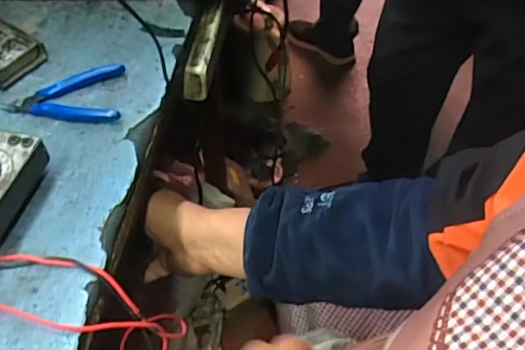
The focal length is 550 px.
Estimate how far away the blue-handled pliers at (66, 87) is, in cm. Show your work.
Edge pixels: (3, 108), (125, 66)
Actual size across the line of sight ≈ 12.9 cm
Size in pixels = sqrt((125 - 3)^2 + (108 - 66)^2) = 129 px
Depth = focal length * actual size / size in pixels = 550 * 12.9 / 129 = 55.0 cm
